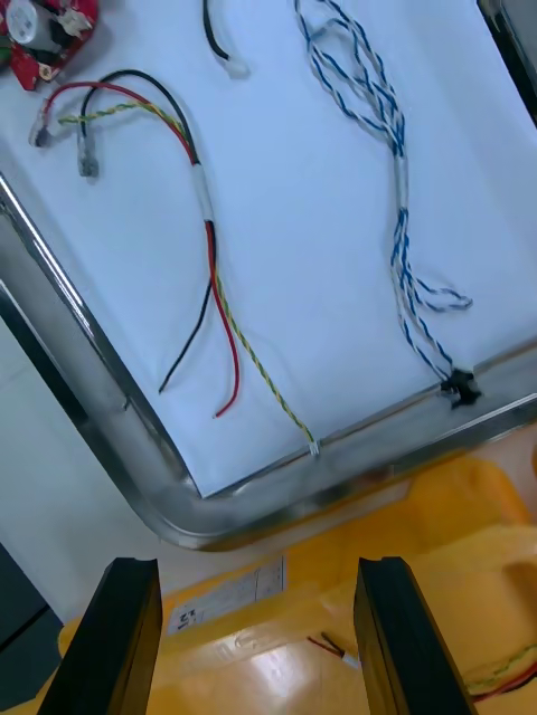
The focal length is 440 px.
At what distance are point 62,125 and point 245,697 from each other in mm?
339

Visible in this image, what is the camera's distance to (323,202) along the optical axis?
0.193 m

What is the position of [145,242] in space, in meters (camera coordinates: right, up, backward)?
(-0.054, 0.055, -0.210)

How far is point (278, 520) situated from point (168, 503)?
2.23 inches

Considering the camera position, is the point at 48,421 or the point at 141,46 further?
the point at 48,421

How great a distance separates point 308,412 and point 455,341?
76 millimetres

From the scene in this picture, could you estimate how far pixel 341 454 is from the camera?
206 millimetres

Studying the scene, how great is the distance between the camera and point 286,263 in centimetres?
20.2

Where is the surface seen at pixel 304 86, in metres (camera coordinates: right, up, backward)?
(0.019, 0.113, -0.182)

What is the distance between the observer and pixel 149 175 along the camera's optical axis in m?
0.202

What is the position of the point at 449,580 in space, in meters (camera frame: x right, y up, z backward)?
(0.068, -0.080, -0.157)

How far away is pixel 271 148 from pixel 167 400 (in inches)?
5.16

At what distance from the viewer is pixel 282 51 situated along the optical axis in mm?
180

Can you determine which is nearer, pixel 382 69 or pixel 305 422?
pixel 382 69

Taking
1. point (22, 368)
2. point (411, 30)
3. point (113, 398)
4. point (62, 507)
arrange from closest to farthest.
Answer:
point (411, 30) < point (113, 398) < point (22, 368) < point (62, 507)

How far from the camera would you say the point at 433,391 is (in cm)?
20.3

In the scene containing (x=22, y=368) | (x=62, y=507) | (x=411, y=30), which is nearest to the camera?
(x=411, y=30)

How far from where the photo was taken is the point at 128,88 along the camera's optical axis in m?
0.194

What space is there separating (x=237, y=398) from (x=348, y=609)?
0.104 m

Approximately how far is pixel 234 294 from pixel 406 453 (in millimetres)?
105

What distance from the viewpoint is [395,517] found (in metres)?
0.210

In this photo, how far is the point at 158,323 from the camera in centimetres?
22.0

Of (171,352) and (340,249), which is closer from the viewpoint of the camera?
(340,249)
